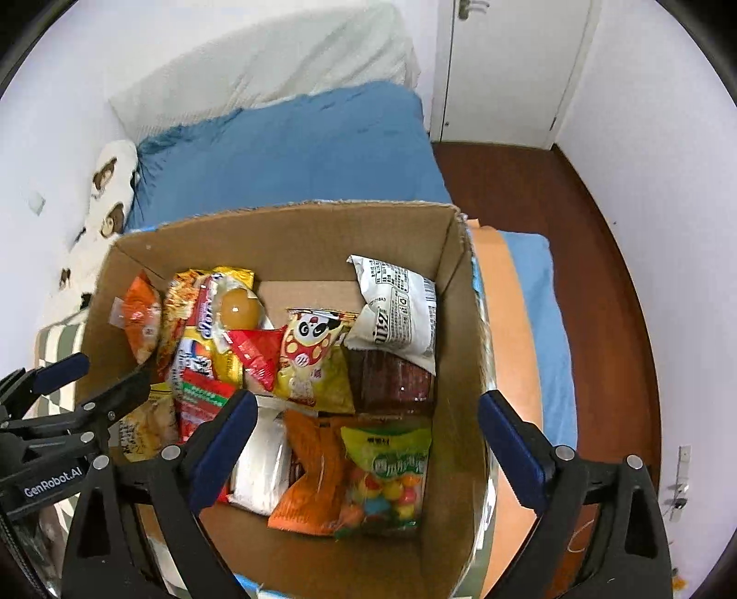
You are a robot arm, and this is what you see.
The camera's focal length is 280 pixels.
Give a pixel on a cardboard box, and its distance along the optical axis in cm.
(295,231), 19.1 cm

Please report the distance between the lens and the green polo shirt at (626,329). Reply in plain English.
I don't see a green polo shirt.

From where this photo was taken, how far away is the surface at (187,283)? Reply in plain English.
The surface at (187,283) appears at a camera distance of 23.8 cm.

From the camera's viewpoint, is the surface at (581,181) closer in than the surface at (519,431)? True or false?
False.

